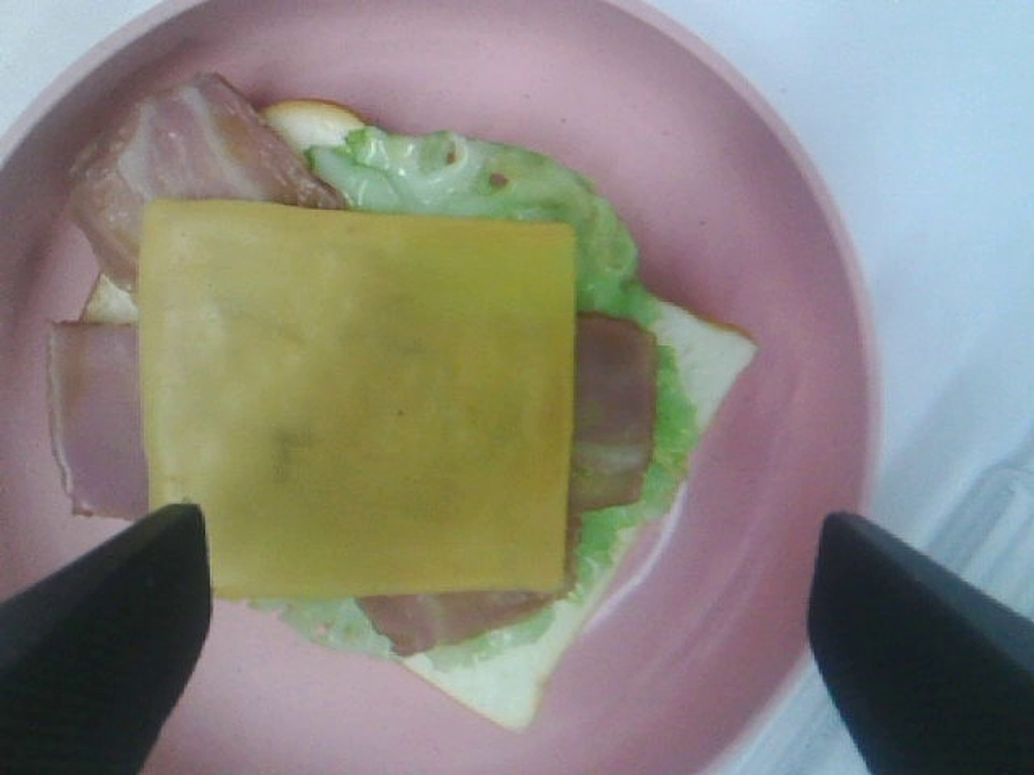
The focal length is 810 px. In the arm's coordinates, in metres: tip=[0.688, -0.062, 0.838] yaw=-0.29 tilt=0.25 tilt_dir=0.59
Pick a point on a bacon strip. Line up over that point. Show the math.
Bacon strip: at (191, 141)
Spot straight below the gripper: (478, 475)
Error right in the picture ≈ -0.054 m
Error up in the picture ≈ 0.065 m
Picture right, in the arm's axes = (cos(yaw), sin(yaw)) = (cos(-0.29), sin(-0.29)) = (0.958, -0.286)
Picture up, in the arm's axes = (-sin(yaw), cos(yaw)) = (0.286, 0.958)
Move = error right × picture right + error up × picture up = -0.054 × (0.958, -0.286) + 0.065 × (0.286, 0.958) = (-0.033, 0.078) m
Target = tip + move = (0.688, -0.062) + (-0.033, 0.078) = (0.655, 0.016) m
Length of the move = √((-0.033)² + 0.078²) = 0.085 m
Lined up to begin with (within 0.02 m)? 0.085 ≥ 0.02, so no
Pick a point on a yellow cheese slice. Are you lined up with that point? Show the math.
Yellow cheese slice: at (357, 375)
Spot straight below the gripper: (478, 475)
Error right in the picture ≈ -0.024 m
Error up in the picture ≈ 0.020 m
Picture right, in the arm's axes = (cos(yaw), sin(yaw)) = (cos(-0.29), sin(-0.29)) = (0.958, -0.286)
Picture up, in the arm's axes = (-sin(yaw), cos(yaw)) = (0.286, 0.958)
Move = error right × picture right + error up × picture up = -0.024 × (0.958, -0.286) + 0.020 × (0.286, 0.958) = (-0.017, 0.026) m
Target = tip + move = (0.688, -0.062) + (-0.017, 0.026) = (0.671, -0.036) m
Length of the move = √((-0.017)² + 0.026²) = 0.031 m
Lined up (within 0.02 m)? 0.031 ≥ 0.02, so no
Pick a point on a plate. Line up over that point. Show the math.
Plate: at (605, 87)
Spot straight below the gripper: (478, 475)
Error right in the picture ≈ 0.034 m
Error up in the picture ≈ 0.081 m
Picture right, in the arm's axes = (cos(yaw), sin(yaw)) = (cos(-0.29), sin(-0.29)) = (0.958, -0.286)
Picture up, in the arm's axes = (-sin(yaw), cos(yaw)) = (0.286, 0.958)
Move = error right × picture right + error up × picture up = 0.034 × (0.958, -0.286) + 0.081 × (0.286, 0.958) = (0.056, 0.068) m
Target = tip + move = (0.688, -0.062) + (0.056, 0.068) = (0.744, 0.006) m
Length of the move = √(0.056² + 0.068²) = 0.088 m
Lined up to begin with (within 0.02 m)? 0.088 ≥ 0.02, so no
